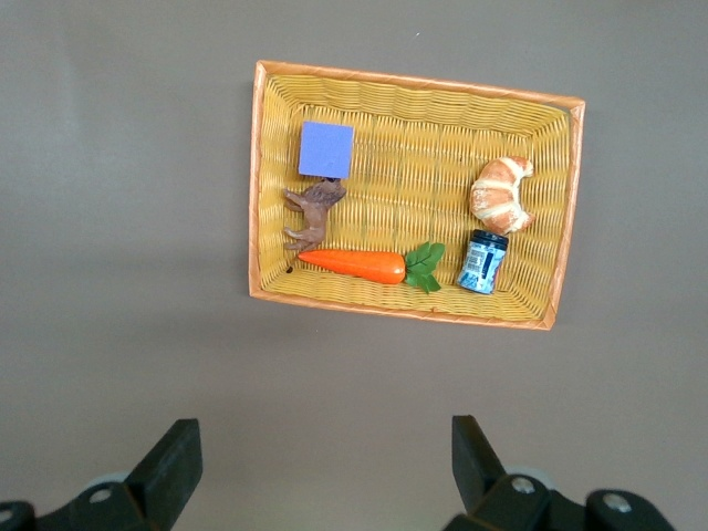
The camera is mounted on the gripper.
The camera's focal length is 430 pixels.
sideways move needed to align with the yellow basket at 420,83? 89 millimeters right
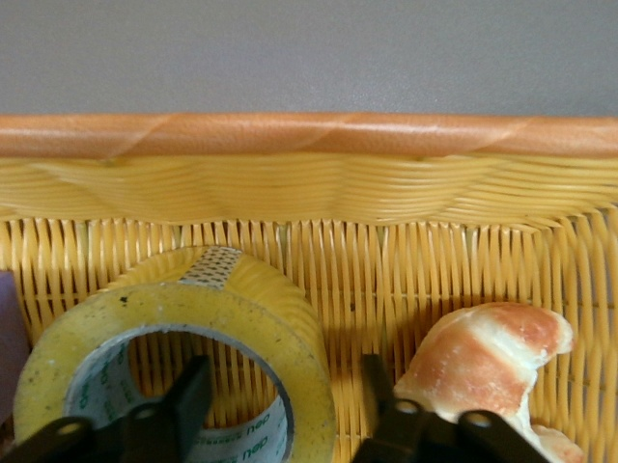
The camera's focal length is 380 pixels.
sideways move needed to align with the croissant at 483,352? 77 millimeters right
